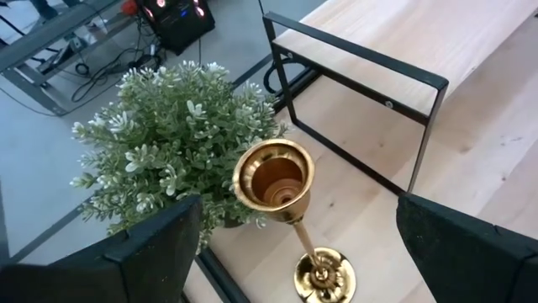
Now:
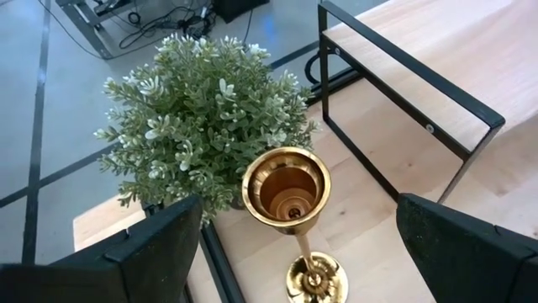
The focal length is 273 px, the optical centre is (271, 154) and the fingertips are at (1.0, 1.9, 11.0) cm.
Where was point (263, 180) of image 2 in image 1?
[252, 174]
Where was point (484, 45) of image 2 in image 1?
[415, 23]
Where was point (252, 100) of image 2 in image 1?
[222, 115]
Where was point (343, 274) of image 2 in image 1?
[347, 263]
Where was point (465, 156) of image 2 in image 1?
[425, 121]
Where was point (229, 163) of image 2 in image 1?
[214, 180]
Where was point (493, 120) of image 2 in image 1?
[438, 83]
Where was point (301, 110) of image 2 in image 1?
[270, 116]
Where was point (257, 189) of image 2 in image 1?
[248, 183]
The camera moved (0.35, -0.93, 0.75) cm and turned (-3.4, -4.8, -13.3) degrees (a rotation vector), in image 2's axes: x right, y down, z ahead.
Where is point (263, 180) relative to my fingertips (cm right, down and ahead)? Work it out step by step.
Match in image 1: (252, 174)
Lens distortion: small
Corrected for the turn = (252, 174) rotated by (3.4, 4.8, 13.3) degrees = (273, 156)
Disparity in y = 156 − 180 = -24 px
Pixels from centre = 156 − 154 = 2 px
Depth = (focal length × move down − pixels from centre × move ahead) ÷ disparity = (273 × (-0.93) − 2 × 0.75) ÷ (-24) = (-253.89 − 1.5) ÷ (-24) = -255.39 ÷ (-24) = 10.6 cm
Right of the camera = (x − centre x) × depth ÷ focal length = (263 − 271) × 10.6 ÷ 273 = -0.3 cm
Down from the camera = (y − centre y) × depth ÷ focal length = (180 − 154) × 10.6 ÷ 273 = 1.0 cm
From the fingertips = (right, down, depth) − fingertips = (-0.3, 1.0, 10.6) − (1.0, 1.9, 11.0) = (-1.3, -0.9, -0.4) cm
Is that point where the fingertips would close? yes
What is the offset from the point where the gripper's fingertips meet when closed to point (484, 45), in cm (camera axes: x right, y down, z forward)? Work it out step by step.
Match in image 1: (415, 23)
Lens distortion: small
Corrected for the turn = (415, 23) rotated by (3.4, 4.8, 13.3) degrees = (481, 38)
Disparity in y = 38 − 45 = -7 px, too small to triangulate
Depth by eye ≈ 24.9 cm
Right of the camera ≈ 19.8 cm
Down from the camera ≈ -10.1 cm
From the fingertips = (right, down, depth) − fingertips = (19.8, -10.1, 24.9) − (1.0, 1.9, 11.0) = (18.8, -12.0, 13.9) cm
Is that point where the fingertips would close? no
